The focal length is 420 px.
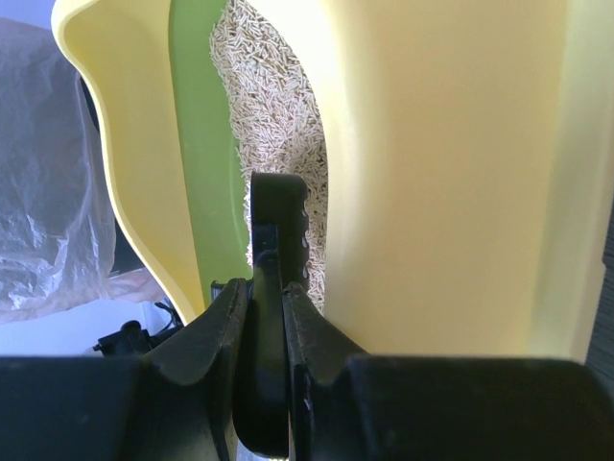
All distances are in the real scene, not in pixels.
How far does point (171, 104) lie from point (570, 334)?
0.909 ft

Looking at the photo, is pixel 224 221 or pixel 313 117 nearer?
pixel 313 117

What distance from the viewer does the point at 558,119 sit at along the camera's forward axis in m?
0.11

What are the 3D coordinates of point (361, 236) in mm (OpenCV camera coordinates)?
(12, 1, 96)

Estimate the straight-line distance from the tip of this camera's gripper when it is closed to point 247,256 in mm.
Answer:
230

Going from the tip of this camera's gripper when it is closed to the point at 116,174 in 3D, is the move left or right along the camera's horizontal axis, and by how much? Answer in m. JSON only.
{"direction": "left", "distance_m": 0.113}

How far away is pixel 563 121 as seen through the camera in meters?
0.11

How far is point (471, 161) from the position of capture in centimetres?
10.2

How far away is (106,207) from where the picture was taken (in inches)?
10.96

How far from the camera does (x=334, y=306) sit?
0.347ft

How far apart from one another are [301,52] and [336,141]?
0.065ft

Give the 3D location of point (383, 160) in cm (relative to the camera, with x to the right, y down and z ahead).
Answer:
(1.6, -1.5, 9.0)

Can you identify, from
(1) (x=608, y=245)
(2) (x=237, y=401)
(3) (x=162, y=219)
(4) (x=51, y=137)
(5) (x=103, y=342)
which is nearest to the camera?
(2) (x=237, y=401)

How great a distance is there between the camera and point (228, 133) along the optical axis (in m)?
0.34

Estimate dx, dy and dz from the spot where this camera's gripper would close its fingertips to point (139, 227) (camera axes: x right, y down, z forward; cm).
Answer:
(-10.6, -2.2, 14.3)

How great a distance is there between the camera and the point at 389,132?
0.291ft

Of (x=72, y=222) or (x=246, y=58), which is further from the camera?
(x=246, y=58)

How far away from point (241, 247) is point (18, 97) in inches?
7.99

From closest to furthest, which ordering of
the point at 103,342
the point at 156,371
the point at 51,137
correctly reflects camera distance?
the point at 156,371 < the point at 51,137 < the point at 103,342

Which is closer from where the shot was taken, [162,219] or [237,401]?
[237,401]

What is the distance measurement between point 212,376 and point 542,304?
105 millimetres

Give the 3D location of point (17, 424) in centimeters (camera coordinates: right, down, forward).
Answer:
(-2.1, 1.4, 2.9)

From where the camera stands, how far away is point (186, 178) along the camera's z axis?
1.071ft

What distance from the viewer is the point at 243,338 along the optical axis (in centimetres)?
10.8

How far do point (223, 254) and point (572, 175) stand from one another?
291 mm

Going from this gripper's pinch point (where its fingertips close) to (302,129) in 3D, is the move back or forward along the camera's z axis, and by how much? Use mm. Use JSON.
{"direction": "forward", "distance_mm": 140}

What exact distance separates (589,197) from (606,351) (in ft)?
0.41
